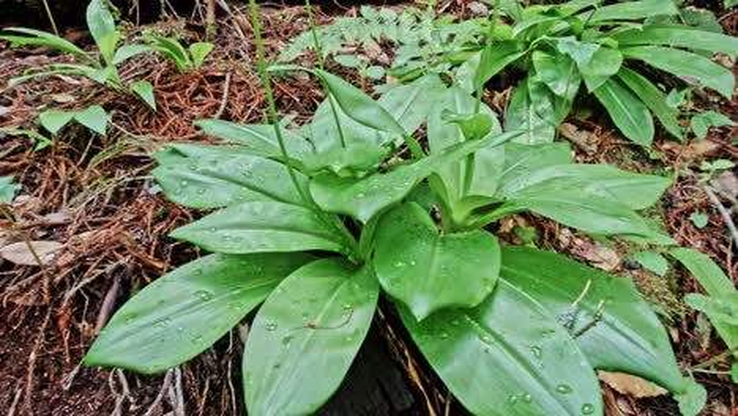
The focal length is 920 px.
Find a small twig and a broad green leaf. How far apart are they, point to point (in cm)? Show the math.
Small twig: at (108, 304), depth ≈ 76.5 cm
Broad green leaf: at (188, 311), depth ≈ 67.6 cm
Gap across the image ≈ 8.5 cm
Depth gap = 76.5 - 67.6 = 8.9 cm
Distance = √(gap across the image² + depth gap²) = √(8.5² + 8.9²) = 12.3 cm
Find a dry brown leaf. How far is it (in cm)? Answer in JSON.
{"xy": [631, 385], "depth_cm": 77.4}
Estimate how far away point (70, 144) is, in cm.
91.3
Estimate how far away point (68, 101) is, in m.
0.96
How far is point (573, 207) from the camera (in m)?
0.70
